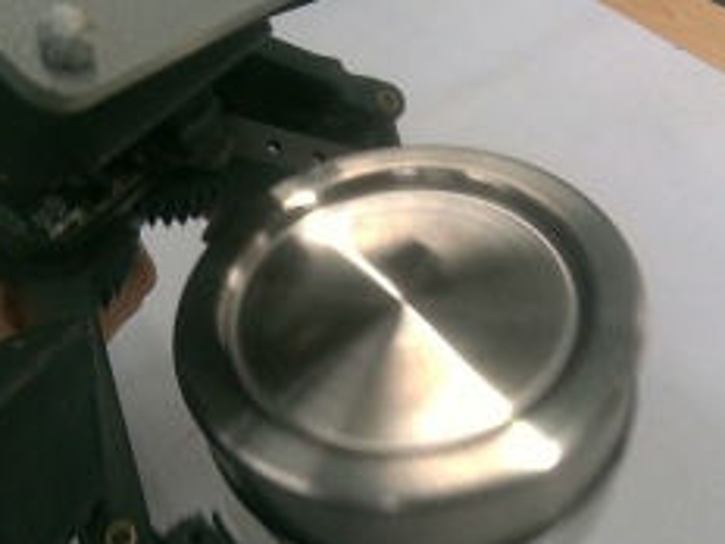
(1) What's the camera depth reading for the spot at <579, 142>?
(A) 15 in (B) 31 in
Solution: A
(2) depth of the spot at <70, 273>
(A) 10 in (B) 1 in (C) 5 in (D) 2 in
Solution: C
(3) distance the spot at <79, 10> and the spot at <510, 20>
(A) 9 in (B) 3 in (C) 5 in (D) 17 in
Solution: D
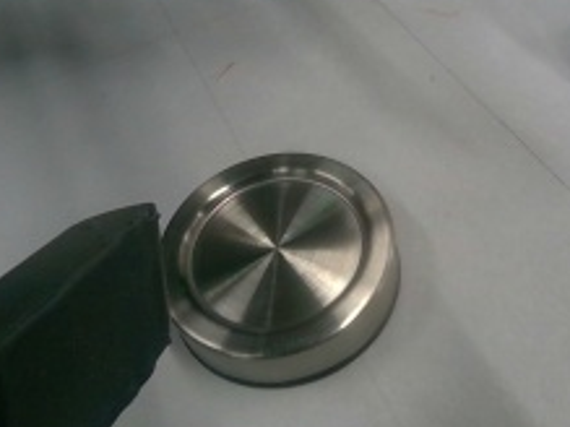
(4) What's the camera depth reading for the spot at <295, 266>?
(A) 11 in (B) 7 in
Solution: B
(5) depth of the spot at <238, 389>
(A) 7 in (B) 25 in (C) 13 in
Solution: A
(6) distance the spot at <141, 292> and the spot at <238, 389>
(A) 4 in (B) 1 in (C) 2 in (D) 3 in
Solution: A
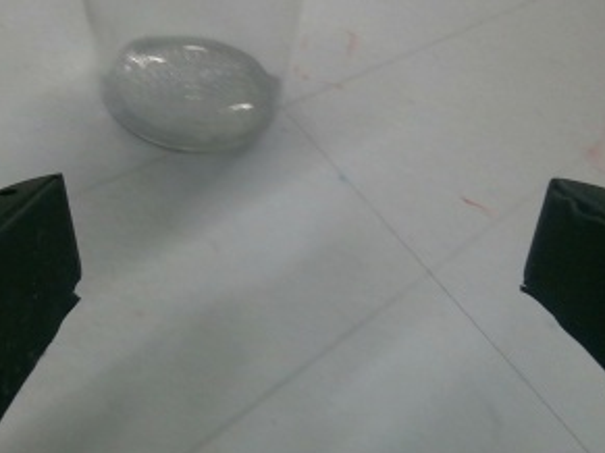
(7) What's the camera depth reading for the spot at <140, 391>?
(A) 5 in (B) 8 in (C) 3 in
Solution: A
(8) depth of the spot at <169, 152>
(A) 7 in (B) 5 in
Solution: A
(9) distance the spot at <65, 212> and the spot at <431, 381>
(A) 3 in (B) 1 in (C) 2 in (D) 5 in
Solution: D
